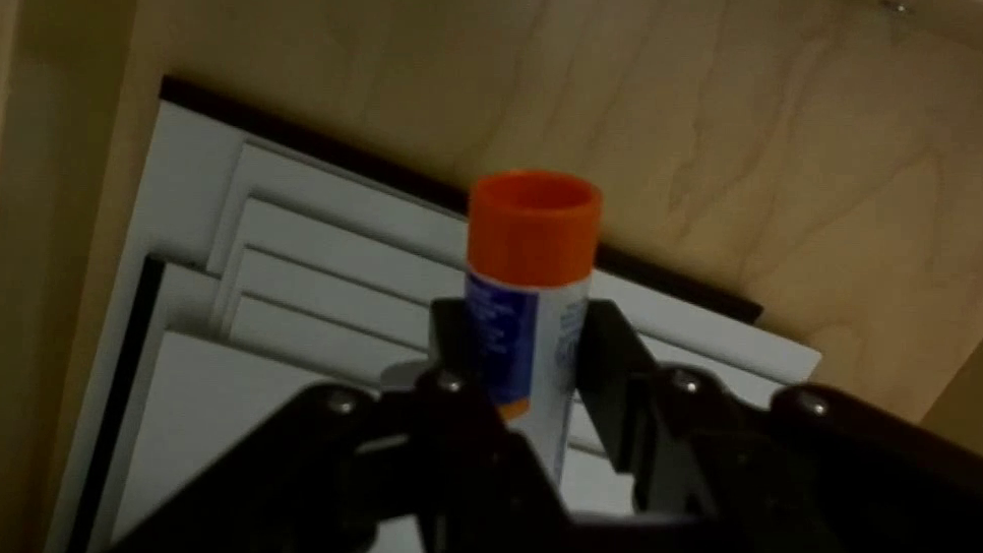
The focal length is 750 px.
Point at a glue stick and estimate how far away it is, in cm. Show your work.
Pixel: (535, 234)
Endpoints: (470, 320), (581, 331)
Size in pixels = √((581 - 470)² + (331 - 320)²) = 112 px
Real size ≈ 2.4 cm
Depth = focal length · real size / size in pixels = 750 · 2.4 / 112 = 16.1 cm
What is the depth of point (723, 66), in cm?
25.1
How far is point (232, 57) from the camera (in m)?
0.253
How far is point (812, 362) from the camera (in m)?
0.286
